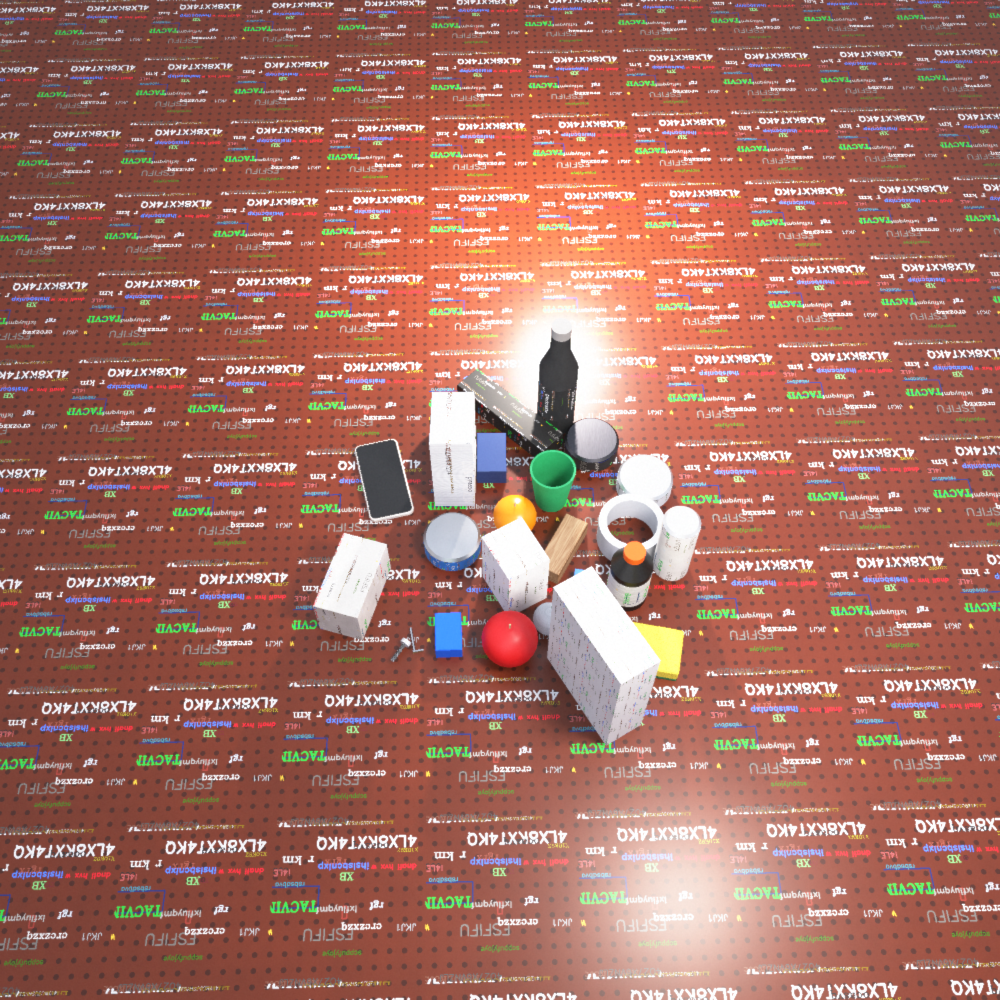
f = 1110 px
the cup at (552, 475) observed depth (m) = 1.70
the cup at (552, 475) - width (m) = 0.06
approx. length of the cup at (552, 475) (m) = 0.09
